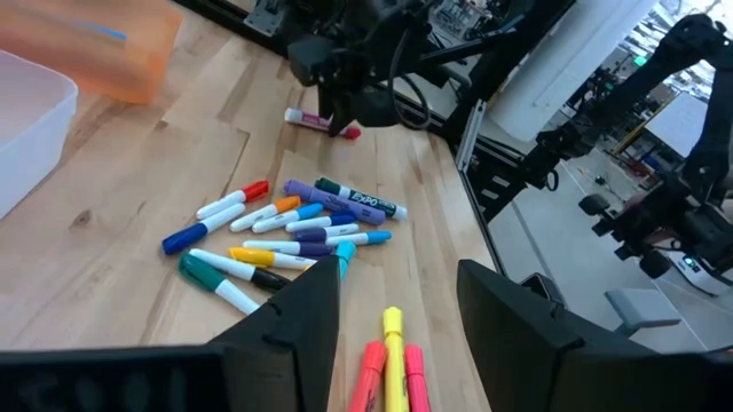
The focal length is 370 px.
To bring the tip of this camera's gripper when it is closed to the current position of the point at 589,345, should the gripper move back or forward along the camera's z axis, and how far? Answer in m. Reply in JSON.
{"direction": "back", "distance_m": 0.049}

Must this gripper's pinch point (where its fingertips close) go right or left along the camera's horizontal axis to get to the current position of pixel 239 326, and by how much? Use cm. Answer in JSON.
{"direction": "left", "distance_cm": 3.3}

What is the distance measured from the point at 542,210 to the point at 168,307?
346.4 centimetres

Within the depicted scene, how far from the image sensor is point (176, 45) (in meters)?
0.499

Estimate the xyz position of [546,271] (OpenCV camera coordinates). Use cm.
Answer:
(119.8, 42.3, 249.7)

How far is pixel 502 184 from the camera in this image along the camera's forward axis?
85.0 centimetres

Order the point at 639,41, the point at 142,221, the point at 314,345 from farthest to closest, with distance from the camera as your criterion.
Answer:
the point at 639,41, the point at 142,221, the point at 314,345

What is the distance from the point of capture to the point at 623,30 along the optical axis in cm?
346.6

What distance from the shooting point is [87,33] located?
32.8 centimetres

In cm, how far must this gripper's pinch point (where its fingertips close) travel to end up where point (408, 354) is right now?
22.7

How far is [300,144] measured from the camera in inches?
19.01

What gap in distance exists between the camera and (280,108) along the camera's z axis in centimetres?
52.3

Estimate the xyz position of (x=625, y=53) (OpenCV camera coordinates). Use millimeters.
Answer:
(2950, -1799, 4222)

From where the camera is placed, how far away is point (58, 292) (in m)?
0.223

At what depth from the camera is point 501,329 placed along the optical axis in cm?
7.9

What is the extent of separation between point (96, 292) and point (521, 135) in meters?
4.553

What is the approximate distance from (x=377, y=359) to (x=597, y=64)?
440.6 centimetres

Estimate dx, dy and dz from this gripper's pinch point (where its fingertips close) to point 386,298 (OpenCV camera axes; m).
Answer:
(0.006, 0.068, 0.255)

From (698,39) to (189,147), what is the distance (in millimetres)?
816

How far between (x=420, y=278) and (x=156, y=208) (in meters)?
0.268

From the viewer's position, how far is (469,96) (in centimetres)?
72.8

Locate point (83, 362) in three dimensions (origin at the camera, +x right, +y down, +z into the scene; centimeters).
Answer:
(-2.8, 1.5, 3.5)

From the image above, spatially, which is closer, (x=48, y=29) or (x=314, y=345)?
(x=314, y=345)

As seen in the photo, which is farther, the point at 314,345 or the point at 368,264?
the point at 368,264

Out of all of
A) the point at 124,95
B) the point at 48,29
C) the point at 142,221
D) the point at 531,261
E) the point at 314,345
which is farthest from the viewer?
the point at 531,261

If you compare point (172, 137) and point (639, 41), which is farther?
point (639, 41)

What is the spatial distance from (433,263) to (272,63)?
422 millimetres
